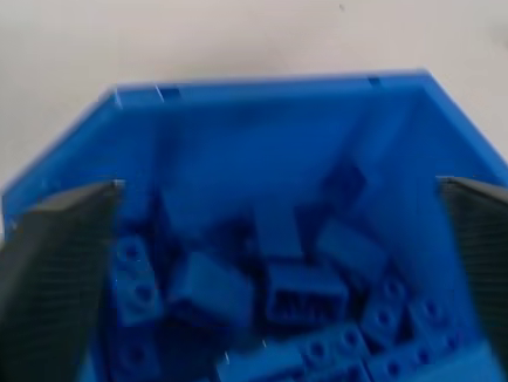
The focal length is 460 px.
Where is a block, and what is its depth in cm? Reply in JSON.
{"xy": [307, 295], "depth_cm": 19.1}
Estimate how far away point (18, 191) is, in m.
0.134
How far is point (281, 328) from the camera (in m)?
0.194
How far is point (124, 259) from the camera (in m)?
0.172
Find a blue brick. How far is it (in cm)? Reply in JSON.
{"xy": [343, 246], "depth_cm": 21.1}
